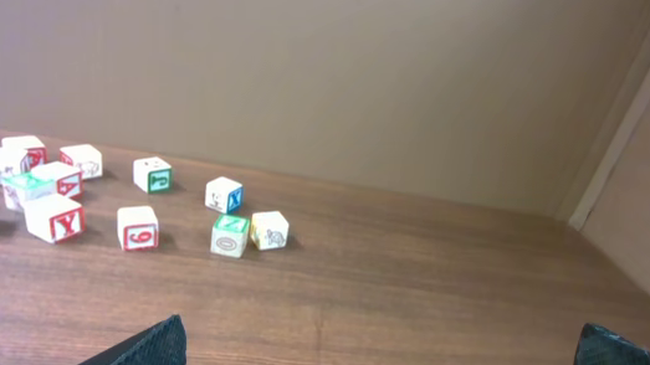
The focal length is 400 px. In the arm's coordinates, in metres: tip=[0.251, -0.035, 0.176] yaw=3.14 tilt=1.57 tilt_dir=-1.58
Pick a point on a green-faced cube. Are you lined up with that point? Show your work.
Green-faced cube: pixel (231, 226)
Spot straight below the gripper: below the picture
Error right in the picture ≈ -0.113 m
Error up in the picture ≈ 0.282 m
Picture right, in the arm's axes = (cos(yaw), sin(yaw)) = (cos(3.14), sin(3.14)) = (-1.000, 0.002)
Picture up, in the arm's axes = (-sin(yaw), cos(yaw)) = (-0.002, -1.000)
Move = error right × picture right + error up × picture up = -0.113 × (-1.000, 0.002) + 0.282 × (-0.002, -1.000) = (0.112, -0.282) m
Target = tip + move = (0.251, -0.035) + (0.112, -0.282) = (0.363, -0.317) m
Length of the move = √(0.112² + (-0.282)²) = 0.303 m
Lined up (within 0.02 m)? 0.303 ≥ 0.02, so no
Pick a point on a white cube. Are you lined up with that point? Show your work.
White cube: pixel (55, 212)
Spot straight below the gripper: below the picture
Error right in the picture ≈ -0.258 m
Error up in the picture ≈ 0.245 m
Picture right, in the arm's axes = (cos(yaw), sin(yaw)) = (cos(3.14), sin(3.14)) = (-1.000, 0.002)
Picture up, in the arm's axes = (-sin(yaw), cos(yaw)) = (-0.002, -1.000)
Move = error right × picture right + error up × picture up = -0.258 × (-1.000, 0.002) + 0.245 × (-0.002, -1.000) = (0.258, -0.246) m
Target = tip + move = (0.251, -0.035) + (0.258, -0.246) = (0.509, -0.281) m
Length of the move = √(0.258² + (-0.246)²) = 0.356 m
Lined up (within 0.02 m)? 0.356 ≥ 0.02, so no
